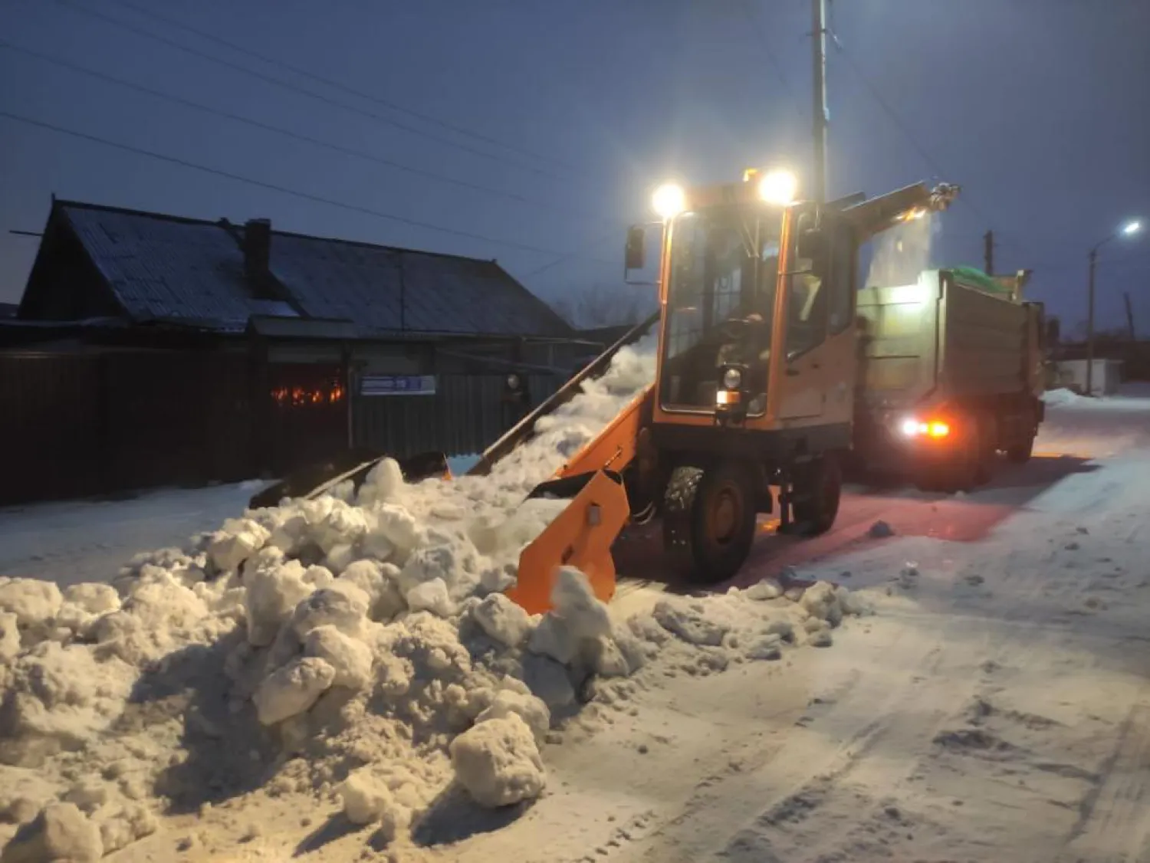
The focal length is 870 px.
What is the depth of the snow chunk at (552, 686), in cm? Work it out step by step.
Edge pixels: (524, 657), (572, 702)
Physical size ≈ 35.5 cm
Apparent size = √((572 - 524)² + (702 - 657)²) = 66 px
Distance from the camera = focal length · physical size / apparent size = 870 · 35.5 / 66 = 468.0 cm
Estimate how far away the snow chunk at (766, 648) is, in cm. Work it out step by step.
Edge pixels: (747, 652), (781, 652)
Physical size ≈ 22.2 cm
Apparent size = 781 - 747 = 34 px
Distance from the camera = focal length · physical size / apparent size = 870 · 22.2 / 34 = 568.1 cm
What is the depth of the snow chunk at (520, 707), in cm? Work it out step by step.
Edge pixels: (482, 710), (548, 730)
Physical size ≈ 34.6 cm
Apparent size = √((548 - 482)² + (730 - 710)²) = 69 px
Distance from the camera = focal length · physical size / apparent size = 870 · 34.6 / 69 = 436.3 cm
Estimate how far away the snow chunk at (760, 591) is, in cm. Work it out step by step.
Edge pixels: (744, 595), (781, 586)
Physical size ≈ 28.9 cm
Apparent size = √((781 - 744)² + (595 - 586)²) = 38 px
Distance from the camera = focal length · physical size / apparent size = 870 · 28.9 / 38 = 661.7 cm
